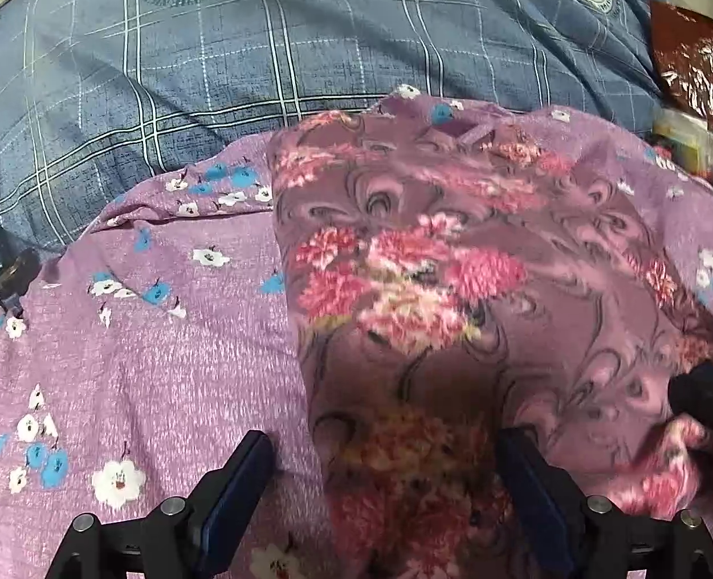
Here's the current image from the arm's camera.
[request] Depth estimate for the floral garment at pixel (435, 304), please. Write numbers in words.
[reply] twelve centimetres
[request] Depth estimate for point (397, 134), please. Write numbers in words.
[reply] twenty-two centimetres
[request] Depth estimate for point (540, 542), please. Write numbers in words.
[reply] six centimetres
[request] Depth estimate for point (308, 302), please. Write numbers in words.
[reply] thirteen centimetres
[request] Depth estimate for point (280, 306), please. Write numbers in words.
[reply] nineteen centimetres
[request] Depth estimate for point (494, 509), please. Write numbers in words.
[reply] eight centimetres
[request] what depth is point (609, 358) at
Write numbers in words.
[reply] eleven centimetres
